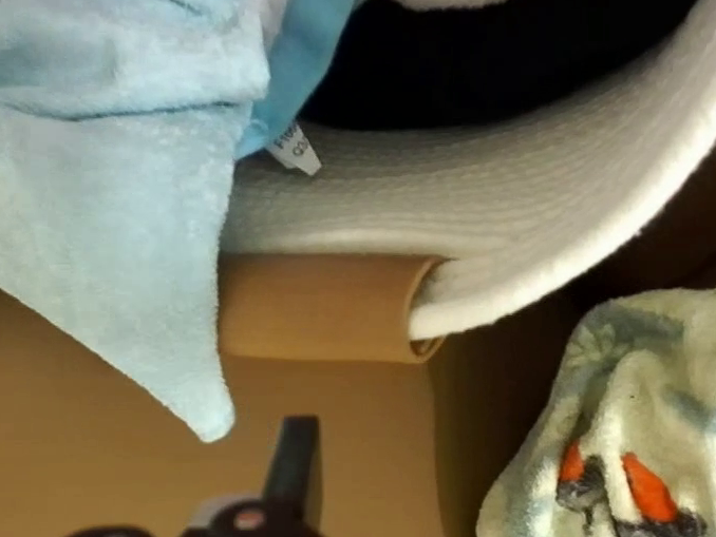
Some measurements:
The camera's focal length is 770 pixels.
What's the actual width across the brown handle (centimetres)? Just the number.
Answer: 3
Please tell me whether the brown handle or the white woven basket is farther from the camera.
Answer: brown handle
